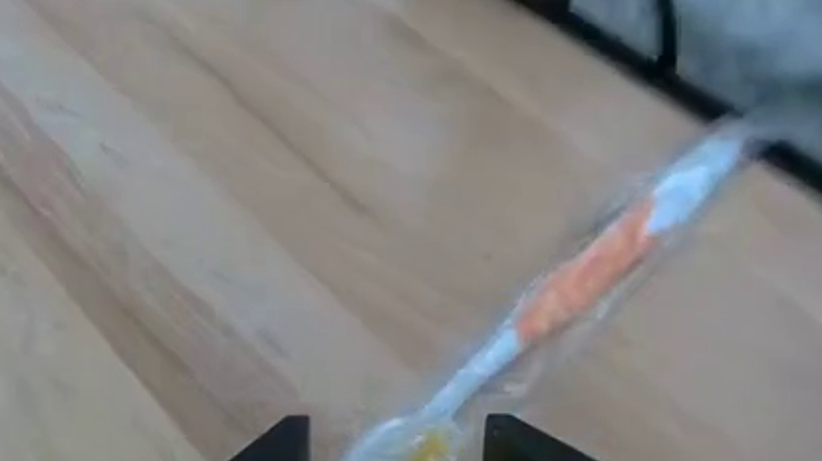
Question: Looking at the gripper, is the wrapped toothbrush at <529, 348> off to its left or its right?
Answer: right

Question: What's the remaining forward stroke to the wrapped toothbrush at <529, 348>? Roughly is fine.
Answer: 4 cm

